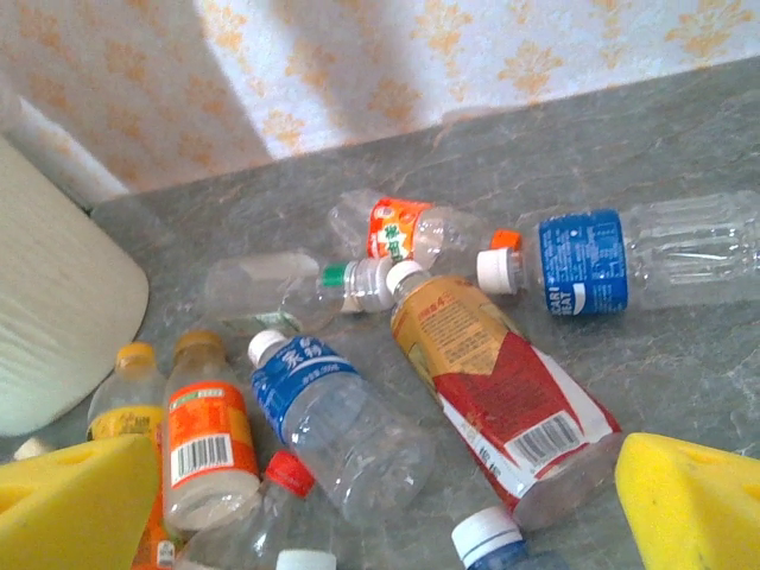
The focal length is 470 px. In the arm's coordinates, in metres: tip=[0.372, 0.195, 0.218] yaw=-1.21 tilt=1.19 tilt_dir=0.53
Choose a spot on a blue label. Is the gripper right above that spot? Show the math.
Blue label: at (582, 244)
Going straight down, the gripper lands: below the image
Offset right in the image ≈ 0.069 m
Offset up in the image ≈ 0.159 m
Image right, in the arm's axes = (cos(yaw), sin(yaw)) = (cos(-1.21), sin(-1.21)) = (0.353, -0.936)
Image up, in the arm's axes = (-sin(yaw), cos(yaw)) = (0.936, 0.353)
Move = offset right × image right + offset up × image up = 0.069 × (0.353, -0.936) + 0.159 × (0.936, 0.353) = (0.173, -0.008) m
Target = tip + move = (0.372, 0.195) + (0.173, -0.008) = (0.545, 0.187) m
Length of the move = √(0.173² + (-0.008)²) = 0.173 m
Lined up (within 0.02 m)? 0.173 ≥ 0.02, so no
